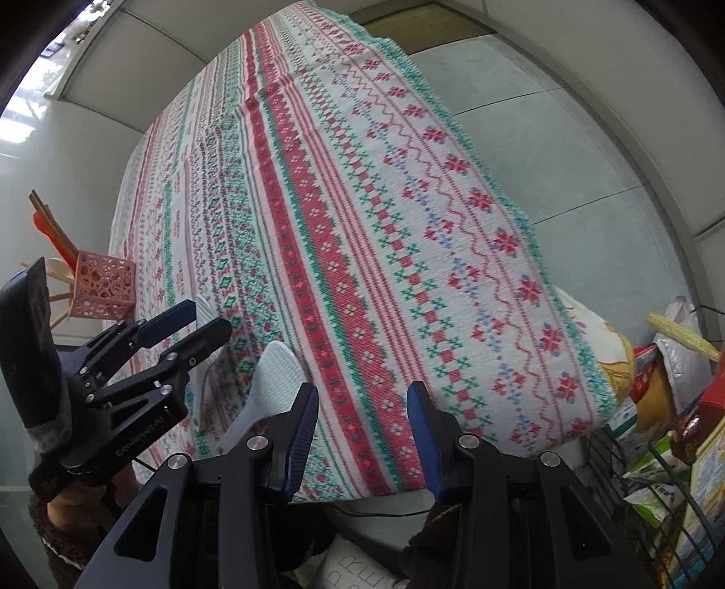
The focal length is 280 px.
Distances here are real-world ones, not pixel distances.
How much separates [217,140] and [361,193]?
0.226 meters

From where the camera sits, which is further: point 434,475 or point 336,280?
point 336,280

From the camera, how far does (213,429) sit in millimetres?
209

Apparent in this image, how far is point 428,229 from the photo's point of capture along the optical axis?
0.493 feet

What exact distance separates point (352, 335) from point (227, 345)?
0.364 feet

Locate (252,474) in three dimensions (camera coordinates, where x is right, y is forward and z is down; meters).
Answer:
(-0.032, 0.066, 0.044)

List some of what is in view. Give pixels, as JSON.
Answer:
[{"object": "pale plastic bag", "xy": [680, 357]}, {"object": "wire basket", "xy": [653, 458]}]

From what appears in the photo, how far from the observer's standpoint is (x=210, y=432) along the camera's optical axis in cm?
21.1

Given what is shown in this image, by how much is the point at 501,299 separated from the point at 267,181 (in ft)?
0.645

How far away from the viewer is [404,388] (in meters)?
0.150

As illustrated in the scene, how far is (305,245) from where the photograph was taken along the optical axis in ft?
0.596

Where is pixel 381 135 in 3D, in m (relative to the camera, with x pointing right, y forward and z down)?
(0.012, 0.165, -0.128)

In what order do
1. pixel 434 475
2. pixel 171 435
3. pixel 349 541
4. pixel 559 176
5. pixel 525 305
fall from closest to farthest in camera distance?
1. pixel 434 475
2. pixel 525 305
3. pixel 171 435
4. pixel 559 176
5. pixel 349 541

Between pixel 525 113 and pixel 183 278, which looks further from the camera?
pixel 525 113

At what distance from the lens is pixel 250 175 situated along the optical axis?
0.692ft

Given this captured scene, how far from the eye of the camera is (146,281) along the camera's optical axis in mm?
279

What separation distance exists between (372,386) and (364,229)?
3.70 inches

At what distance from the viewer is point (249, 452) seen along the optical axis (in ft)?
0.239
